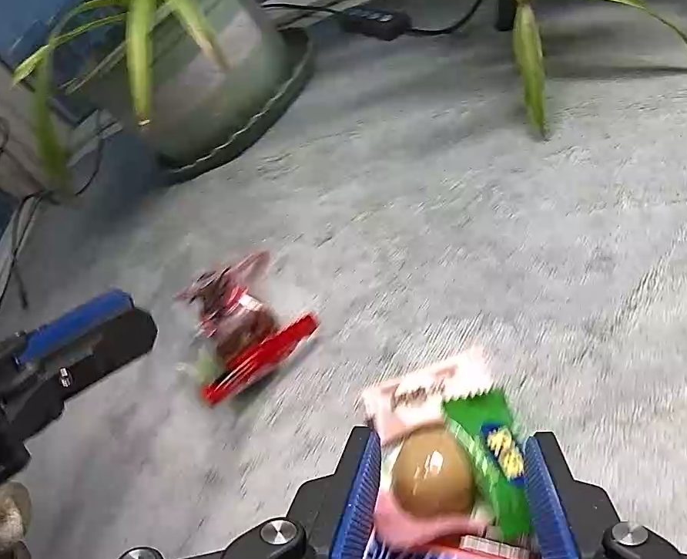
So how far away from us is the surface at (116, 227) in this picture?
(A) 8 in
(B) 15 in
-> B
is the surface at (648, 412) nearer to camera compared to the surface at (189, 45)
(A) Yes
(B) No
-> A
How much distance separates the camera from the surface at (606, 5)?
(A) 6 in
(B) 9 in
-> B
